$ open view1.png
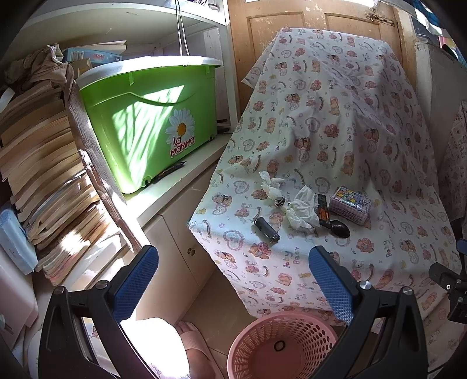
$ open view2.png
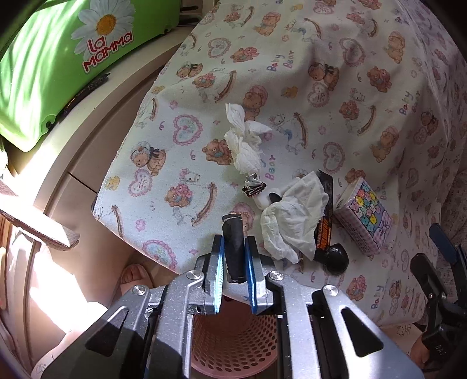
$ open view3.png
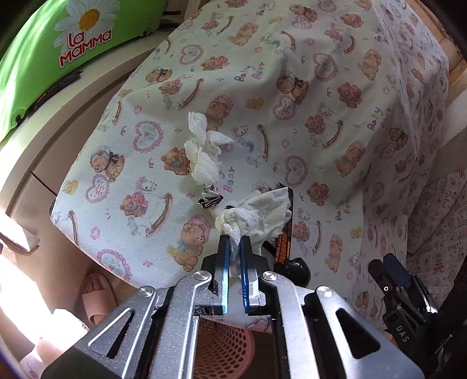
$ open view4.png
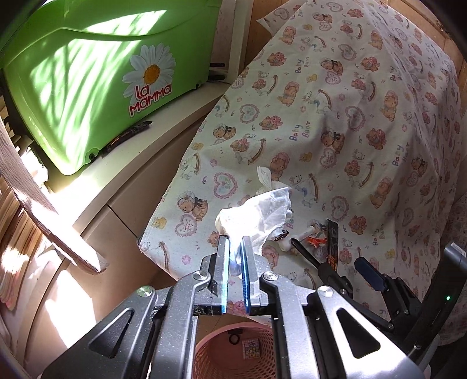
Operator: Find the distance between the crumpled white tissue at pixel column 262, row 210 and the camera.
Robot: Approximately 13.4 centimetres
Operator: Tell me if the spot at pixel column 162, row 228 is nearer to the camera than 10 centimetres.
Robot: No
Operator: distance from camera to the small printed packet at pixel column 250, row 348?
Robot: Approximately 40.0 centimetres
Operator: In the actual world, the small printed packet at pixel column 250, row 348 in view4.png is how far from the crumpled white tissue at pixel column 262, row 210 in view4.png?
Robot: Approximately 53.6 centimetres
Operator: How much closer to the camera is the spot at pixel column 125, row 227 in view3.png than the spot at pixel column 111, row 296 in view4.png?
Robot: 16.8 centimetres
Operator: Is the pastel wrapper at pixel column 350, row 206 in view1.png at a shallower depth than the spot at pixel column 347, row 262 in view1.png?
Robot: No
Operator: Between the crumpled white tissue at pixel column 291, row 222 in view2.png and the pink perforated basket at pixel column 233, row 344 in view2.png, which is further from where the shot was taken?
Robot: The pink perforated basket
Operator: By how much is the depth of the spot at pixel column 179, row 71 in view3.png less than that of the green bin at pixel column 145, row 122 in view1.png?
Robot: 14.4 centimetres
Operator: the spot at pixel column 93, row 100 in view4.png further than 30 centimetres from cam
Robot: No
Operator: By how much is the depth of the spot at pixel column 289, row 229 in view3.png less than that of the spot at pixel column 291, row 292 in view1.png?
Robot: 12.5 centimetres
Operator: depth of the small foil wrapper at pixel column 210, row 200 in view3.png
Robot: Approximately 15.0 centimetres
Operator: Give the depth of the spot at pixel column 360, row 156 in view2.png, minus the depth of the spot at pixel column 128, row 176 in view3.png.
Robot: 2.6 centimetres
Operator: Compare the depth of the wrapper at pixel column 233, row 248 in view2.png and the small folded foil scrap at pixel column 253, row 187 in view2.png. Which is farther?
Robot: The small folded foil scrap
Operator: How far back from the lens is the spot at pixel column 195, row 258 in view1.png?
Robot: Approximately 50.6 centimetres
